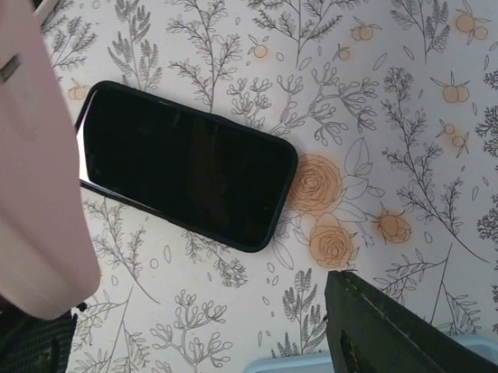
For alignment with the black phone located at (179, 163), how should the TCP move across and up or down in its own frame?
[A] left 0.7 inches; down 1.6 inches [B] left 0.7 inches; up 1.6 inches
A
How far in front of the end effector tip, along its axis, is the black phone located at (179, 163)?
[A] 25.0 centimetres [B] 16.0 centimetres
B
